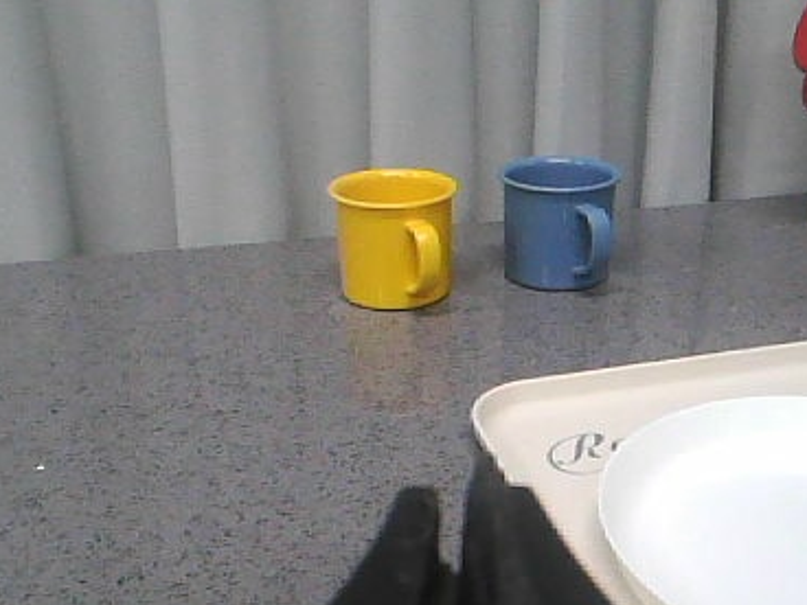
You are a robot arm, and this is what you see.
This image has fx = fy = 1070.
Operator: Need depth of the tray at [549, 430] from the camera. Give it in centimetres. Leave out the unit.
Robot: 50.2
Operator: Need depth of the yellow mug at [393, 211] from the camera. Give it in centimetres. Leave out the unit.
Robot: 61.8
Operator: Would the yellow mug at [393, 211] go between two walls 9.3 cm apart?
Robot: yes
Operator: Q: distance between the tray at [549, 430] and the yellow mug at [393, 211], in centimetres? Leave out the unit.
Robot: 18.2
